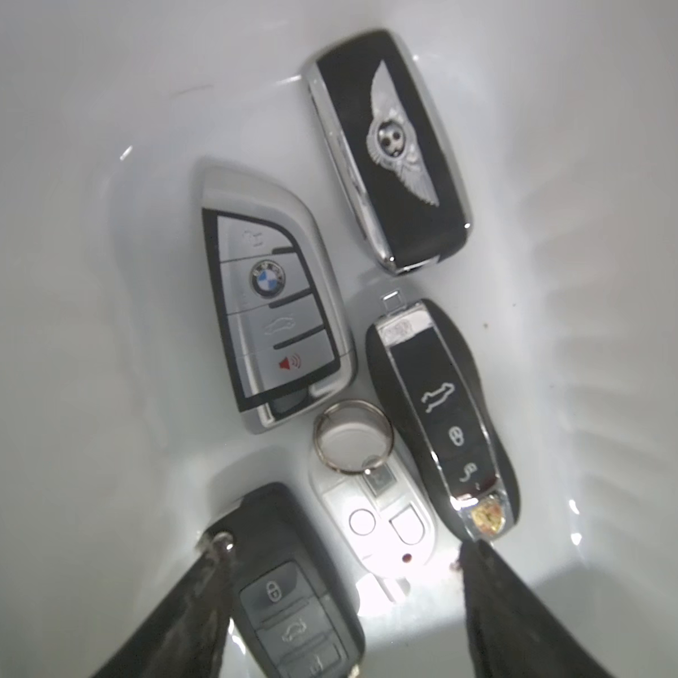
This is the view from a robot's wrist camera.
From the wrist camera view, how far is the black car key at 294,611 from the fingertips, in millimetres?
42
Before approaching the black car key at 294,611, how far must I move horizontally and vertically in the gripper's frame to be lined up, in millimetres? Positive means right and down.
[-16, 37]
